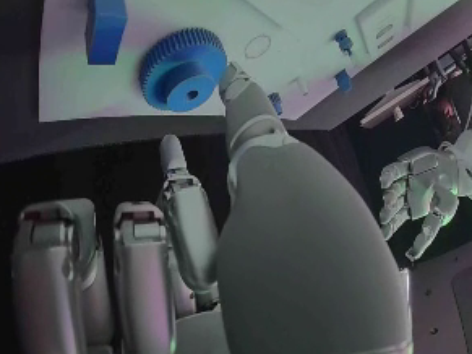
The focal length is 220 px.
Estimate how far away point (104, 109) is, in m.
0.143
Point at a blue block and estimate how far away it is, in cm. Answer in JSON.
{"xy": [104, 17], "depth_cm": 6.0}
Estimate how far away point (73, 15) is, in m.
0.073
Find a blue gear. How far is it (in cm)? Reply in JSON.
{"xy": [182, 69], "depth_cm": 12.3}
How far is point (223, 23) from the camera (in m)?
0.126
